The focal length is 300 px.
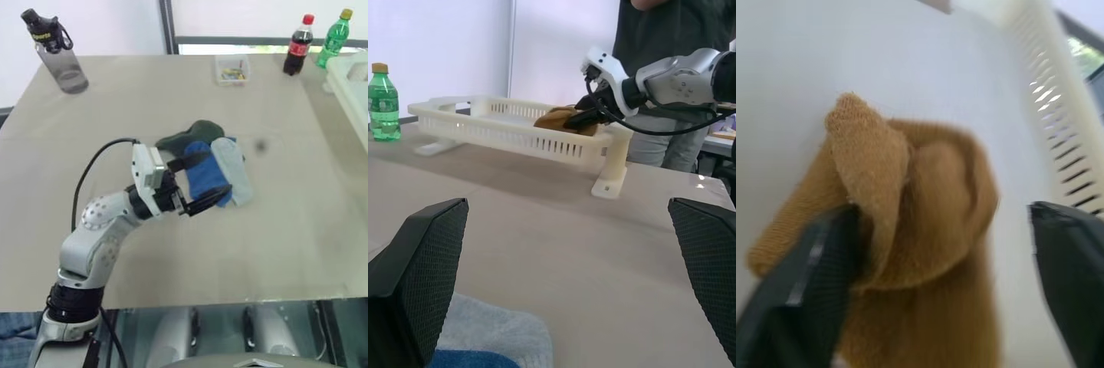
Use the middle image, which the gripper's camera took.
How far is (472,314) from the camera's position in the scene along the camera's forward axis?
0.724ft

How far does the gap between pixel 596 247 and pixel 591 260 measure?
2.7 cm

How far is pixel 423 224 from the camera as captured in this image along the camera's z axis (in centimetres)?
7.2

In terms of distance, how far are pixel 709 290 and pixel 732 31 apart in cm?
109.6

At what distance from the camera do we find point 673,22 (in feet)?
2.977

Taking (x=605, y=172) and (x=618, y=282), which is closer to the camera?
(x=618, y=282)

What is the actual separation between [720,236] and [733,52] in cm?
36.1

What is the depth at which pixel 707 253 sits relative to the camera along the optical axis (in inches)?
3.16

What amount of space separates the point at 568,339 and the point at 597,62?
0.362 metres

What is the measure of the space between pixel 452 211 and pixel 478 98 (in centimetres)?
65.0

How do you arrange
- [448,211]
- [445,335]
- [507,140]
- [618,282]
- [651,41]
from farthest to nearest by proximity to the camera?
[651,41] > [507,140] > [618,282] > [445,335] > [448,211]

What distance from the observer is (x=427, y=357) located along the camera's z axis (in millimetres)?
65

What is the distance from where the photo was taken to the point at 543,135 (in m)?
0.430

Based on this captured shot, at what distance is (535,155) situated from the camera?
46.8 cm

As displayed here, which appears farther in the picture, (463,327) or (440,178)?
(440,178)

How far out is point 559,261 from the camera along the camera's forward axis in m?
0.304

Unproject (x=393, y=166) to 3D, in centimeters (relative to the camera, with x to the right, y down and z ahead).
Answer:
(-26.6, -3.0, 49.5)

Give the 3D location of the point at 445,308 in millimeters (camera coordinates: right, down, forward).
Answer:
(-28, 33, 78)

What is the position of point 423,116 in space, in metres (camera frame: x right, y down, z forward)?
(-0.210, -0.110, 0.488)

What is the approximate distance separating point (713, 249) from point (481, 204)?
0.355 meters

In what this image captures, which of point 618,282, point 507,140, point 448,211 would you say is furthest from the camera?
point 507,140

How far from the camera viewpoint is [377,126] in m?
0.595

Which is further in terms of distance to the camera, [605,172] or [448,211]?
[605,172]
